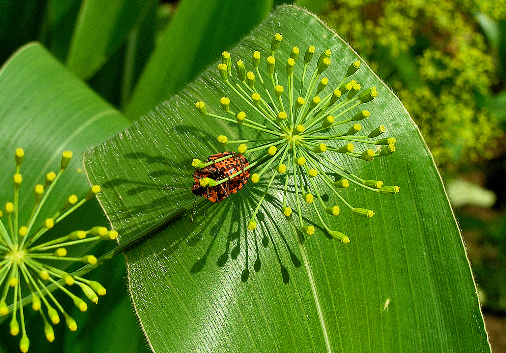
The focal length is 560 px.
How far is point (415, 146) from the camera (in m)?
0.093
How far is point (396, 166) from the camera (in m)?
0.093
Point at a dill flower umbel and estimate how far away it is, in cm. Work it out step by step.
Position in the image: (294, 133)
Edges: (218, 72), (388, 194)
Span in pixels = sqrt((388 - 218)**2 + (194 - 72)**2) = 209 px
Actual span ~ 2.9 cm
Distance = focal length * actual span / span in pixels = 560 * 2.9 / 209 = 7.8 cm
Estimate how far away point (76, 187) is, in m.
0.111
